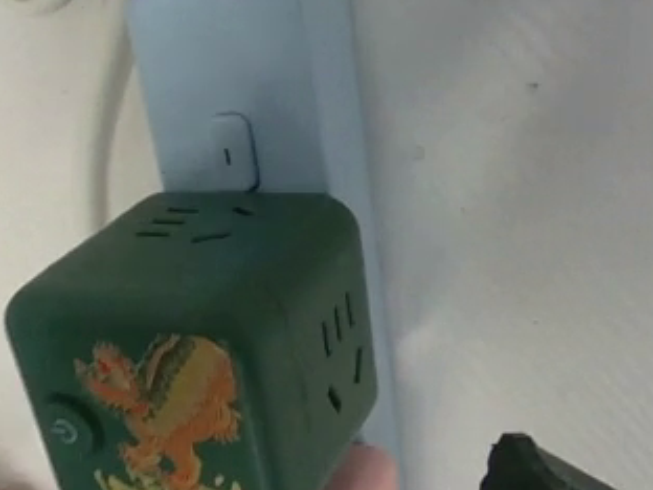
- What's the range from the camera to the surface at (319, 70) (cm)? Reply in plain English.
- Its depth is about 19.7cm.
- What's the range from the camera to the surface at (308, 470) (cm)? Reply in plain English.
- Its depth is about 17.5cm.
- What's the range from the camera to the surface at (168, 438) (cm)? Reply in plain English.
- Its depth is about 16.6cm.
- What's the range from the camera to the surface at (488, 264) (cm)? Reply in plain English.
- Its depth is about 23.0cm.
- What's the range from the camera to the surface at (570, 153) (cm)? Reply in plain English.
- Its depth is about 21.2cm.
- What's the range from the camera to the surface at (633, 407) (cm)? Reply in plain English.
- Its depth is about 23.0cm.
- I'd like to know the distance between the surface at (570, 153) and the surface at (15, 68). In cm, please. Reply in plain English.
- Approximately 15.8cm.
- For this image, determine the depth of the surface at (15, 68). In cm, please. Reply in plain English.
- Depth: 26.4cm.
